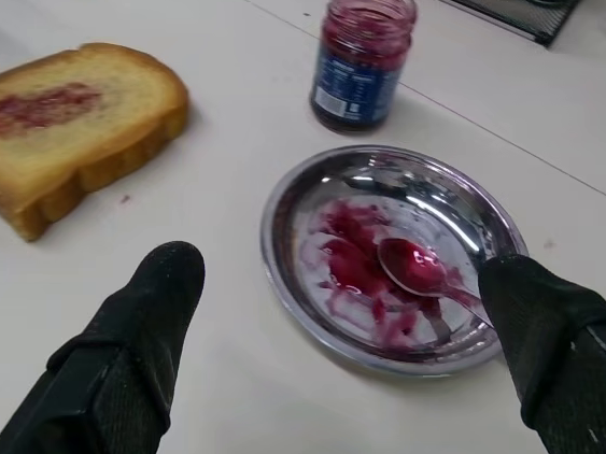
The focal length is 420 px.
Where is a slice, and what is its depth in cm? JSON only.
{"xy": [64, 124], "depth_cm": 24.5}
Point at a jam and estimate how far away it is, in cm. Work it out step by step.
Pixel: (370, 19)
Opposite edges: (319, 48), (401, 65)
Apparent size = √((401 − 319)² + (65 − 48)²) = 84 px
Actual size ≈ 5.2 cm
Distance = focal length × actual size / apparent size = 420 × 5.2 / 84 = 26.0 cm
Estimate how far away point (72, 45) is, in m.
0.323
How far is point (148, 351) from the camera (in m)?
0.071
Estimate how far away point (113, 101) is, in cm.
26.3
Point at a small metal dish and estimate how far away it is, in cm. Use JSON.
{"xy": [439, 210], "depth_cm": 25.4}
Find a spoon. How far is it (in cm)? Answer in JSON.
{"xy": [413, 267], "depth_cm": 23.5}
